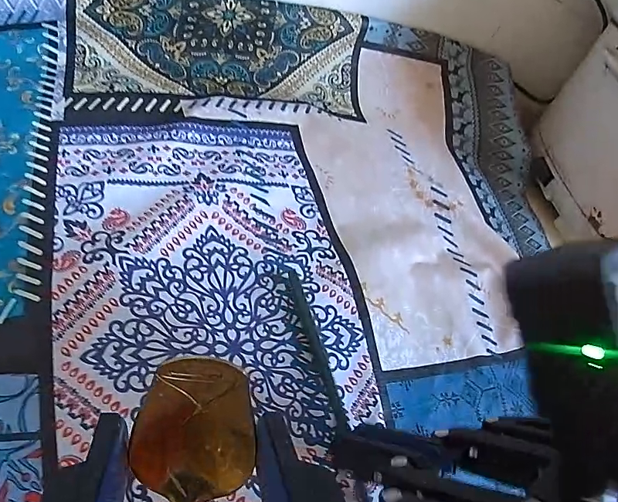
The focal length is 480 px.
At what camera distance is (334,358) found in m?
0.253

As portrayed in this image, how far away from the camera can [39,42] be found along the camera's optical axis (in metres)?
0.303

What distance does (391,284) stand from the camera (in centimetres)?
30.0

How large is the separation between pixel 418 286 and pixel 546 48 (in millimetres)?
359

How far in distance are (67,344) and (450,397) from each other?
8.64 inches

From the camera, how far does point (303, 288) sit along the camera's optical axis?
26.9cm

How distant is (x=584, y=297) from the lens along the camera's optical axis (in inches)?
3.77

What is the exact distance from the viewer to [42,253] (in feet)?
0.730

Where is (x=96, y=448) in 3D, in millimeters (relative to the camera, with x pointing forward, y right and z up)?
(90, -46, -43)

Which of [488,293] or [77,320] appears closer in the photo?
[77,320]

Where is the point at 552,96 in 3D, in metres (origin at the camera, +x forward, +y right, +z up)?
(0.516, 0.312, 0.194)

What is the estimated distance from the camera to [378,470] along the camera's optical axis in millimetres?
181

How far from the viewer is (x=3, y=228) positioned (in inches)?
8.67

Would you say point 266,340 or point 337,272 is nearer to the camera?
point 266,340

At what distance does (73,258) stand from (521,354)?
30.4 centimetres

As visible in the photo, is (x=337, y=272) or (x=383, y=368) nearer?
(x=383, y=368)

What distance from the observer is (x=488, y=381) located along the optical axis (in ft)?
0.959

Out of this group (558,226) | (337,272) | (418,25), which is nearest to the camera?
(337,272)

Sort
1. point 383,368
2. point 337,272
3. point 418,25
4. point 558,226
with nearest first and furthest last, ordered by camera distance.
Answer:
1. point 383,368
2. point 337,272
3. point 418,25
4. point 558,226

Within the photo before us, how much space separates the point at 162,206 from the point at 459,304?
0.677ft

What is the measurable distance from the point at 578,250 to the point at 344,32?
339mm

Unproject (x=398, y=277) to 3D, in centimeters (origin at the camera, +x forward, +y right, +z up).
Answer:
(30.7, 5.9, -1.6)

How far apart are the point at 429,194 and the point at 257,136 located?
0.458 ft
